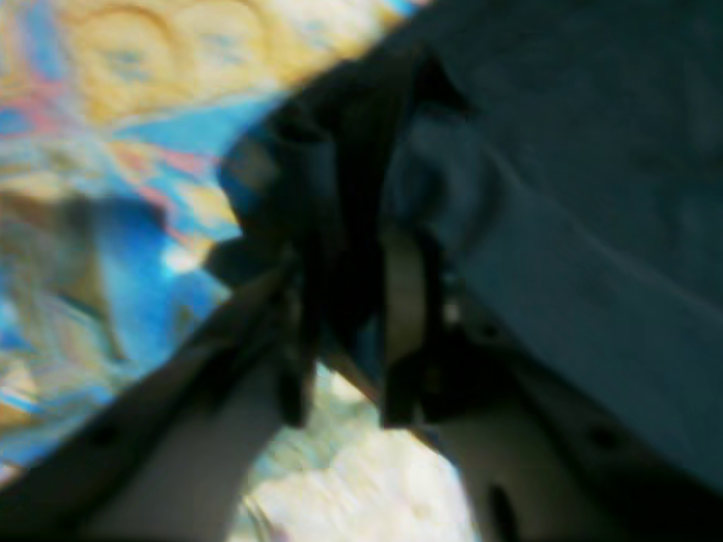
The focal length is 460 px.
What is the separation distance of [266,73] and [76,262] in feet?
0.27

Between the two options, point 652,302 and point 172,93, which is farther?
point 652,302

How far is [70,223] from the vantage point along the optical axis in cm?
13.7

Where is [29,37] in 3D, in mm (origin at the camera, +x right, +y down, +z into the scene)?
(-93, -66, 132)

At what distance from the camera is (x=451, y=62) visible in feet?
0.50

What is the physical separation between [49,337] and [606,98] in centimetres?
20.0

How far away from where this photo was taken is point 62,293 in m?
0.14

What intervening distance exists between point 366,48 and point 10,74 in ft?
0.34

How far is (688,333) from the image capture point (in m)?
0.17

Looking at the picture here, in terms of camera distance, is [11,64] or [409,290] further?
[11,64]

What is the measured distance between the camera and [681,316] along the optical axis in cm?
17.3

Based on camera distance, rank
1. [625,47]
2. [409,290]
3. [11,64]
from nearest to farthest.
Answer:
[409,290]
[11,64]
[625,47]

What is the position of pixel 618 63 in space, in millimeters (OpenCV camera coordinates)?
(91, -74, 165)

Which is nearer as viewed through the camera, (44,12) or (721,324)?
(44,12)

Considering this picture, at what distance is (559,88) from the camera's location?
6.39 inches

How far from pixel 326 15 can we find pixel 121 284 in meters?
0.11

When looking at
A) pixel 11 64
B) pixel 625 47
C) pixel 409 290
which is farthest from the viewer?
pixel 625 47

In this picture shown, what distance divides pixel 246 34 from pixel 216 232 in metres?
0.06

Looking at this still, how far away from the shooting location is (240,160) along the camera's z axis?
0.483 feet

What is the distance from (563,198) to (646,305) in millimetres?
52

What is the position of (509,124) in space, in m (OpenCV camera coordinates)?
(0.051, -0.050, 0.159)

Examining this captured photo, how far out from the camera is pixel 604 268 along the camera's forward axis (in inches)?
6.57

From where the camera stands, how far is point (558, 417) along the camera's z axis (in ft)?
0.20
